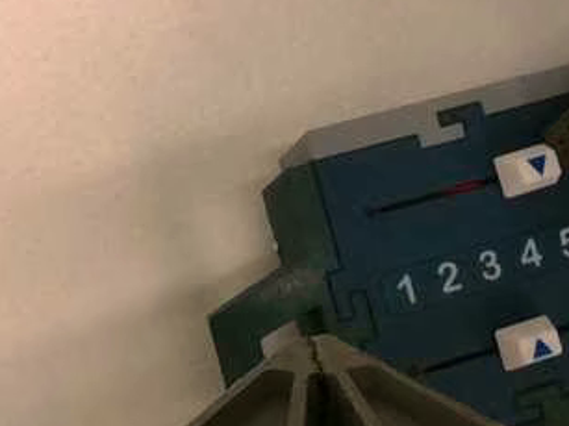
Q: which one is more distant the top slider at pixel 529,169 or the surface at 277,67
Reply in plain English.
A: Of the two, the top slider at pixel 529,169 and the surface at 277,67, the farther is the surface at 277,67.
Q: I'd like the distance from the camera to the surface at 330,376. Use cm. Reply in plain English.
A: Seen from the camera, the surface at 330,376 lies at a depth of 11.7 cm.
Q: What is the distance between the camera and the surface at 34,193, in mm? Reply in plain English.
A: From where the picture was taken, the surface at 34,193 is about 342 mm away.
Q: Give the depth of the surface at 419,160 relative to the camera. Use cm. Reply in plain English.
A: The camera is separated from the surface at 419,160 by 27.5 cm.
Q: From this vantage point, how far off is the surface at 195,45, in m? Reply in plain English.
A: Seen from the camera, the surface at 195,45 lies at a depth of 0.355 m.
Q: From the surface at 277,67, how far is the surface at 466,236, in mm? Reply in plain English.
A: Measured point to point, the surface at 277,67 and the surface at 466,236 are 129 mm apart.
